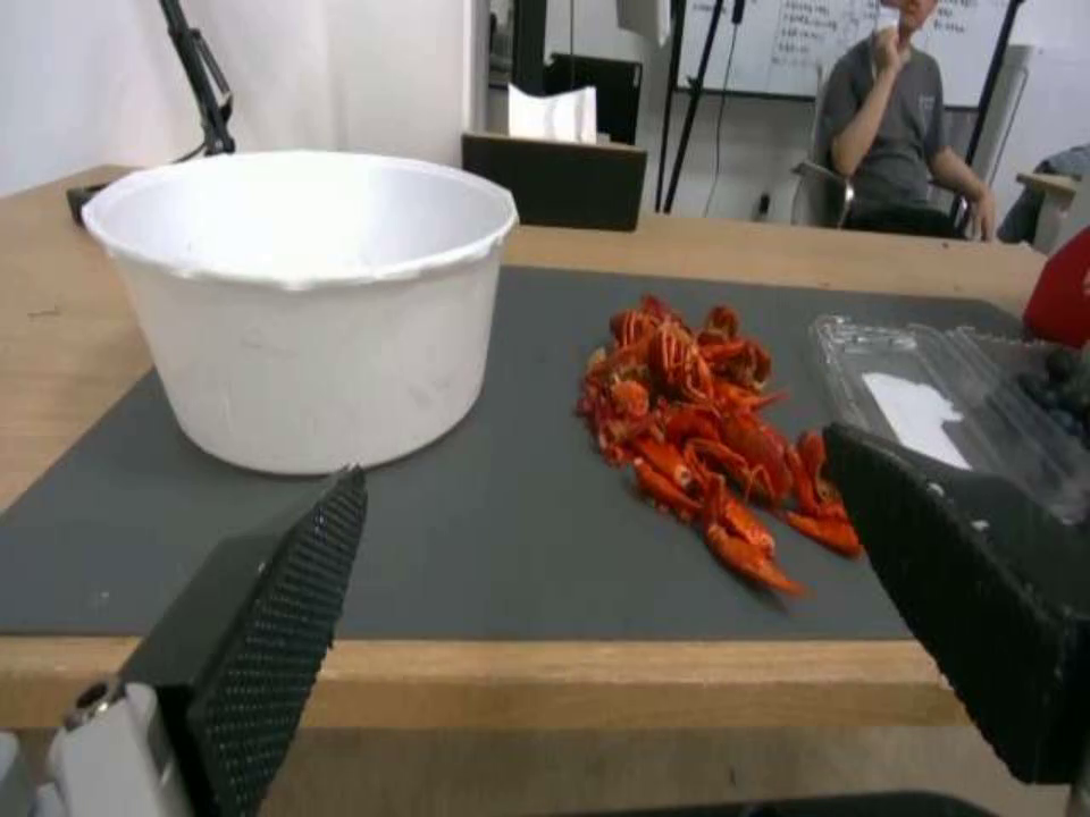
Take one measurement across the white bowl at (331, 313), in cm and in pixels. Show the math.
Physical size ~ 17.5 cm
Endpoints: (136, 313), (492, 313)
Apparent size = 492 - 136 = 356 px
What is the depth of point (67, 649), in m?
0.203
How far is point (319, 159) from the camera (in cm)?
40.6
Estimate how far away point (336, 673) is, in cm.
20.8
